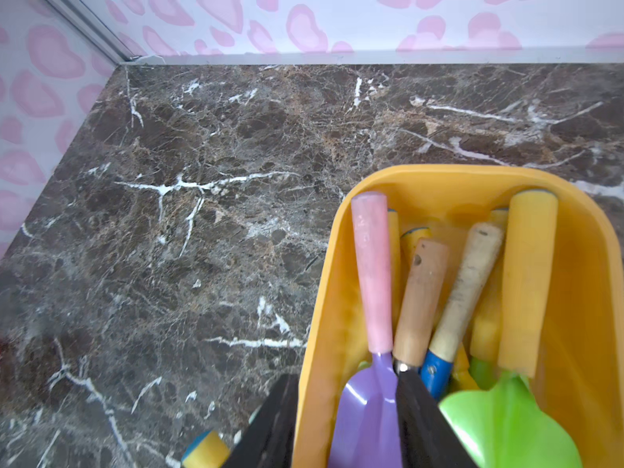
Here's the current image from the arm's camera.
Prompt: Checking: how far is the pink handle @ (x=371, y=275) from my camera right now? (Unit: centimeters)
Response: 17.9 centimeters

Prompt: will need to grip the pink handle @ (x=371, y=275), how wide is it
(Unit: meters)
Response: 0.022 meters

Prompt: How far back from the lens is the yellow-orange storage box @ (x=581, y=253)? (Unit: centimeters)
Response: 16.1 centimeters

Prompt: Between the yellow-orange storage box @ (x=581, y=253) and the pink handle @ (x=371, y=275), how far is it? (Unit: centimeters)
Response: 12.7 centimeters

